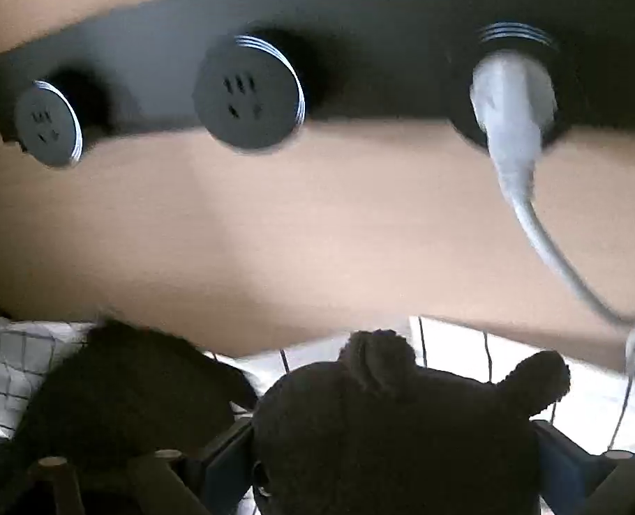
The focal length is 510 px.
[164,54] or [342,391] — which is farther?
[164,54]

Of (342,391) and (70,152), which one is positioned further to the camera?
(70,152)

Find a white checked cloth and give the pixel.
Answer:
[509, 352]

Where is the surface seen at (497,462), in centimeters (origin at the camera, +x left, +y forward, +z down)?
(-3.9, 10.4, 4.5)

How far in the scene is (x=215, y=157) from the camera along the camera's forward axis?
0.318 metres

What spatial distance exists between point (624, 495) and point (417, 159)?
9.10 inches

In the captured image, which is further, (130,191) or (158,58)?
(130,191)

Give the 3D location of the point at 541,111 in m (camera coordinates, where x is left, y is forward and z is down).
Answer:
(-0.082, 0.180, -0.057)

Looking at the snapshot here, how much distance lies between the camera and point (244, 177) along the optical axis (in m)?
0.319

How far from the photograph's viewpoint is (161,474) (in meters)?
0.083

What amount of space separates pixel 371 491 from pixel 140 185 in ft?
0.982

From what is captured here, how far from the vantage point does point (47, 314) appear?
0.445 metres

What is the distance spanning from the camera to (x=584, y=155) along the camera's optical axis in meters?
0.243

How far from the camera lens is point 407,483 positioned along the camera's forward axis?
4.01 inches

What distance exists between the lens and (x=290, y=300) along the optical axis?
355 millimetres

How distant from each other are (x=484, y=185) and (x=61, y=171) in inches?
11.90

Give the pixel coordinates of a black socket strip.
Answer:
[384,37]

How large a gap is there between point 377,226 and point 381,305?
54 millimetres

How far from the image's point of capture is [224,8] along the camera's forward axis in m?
0.250
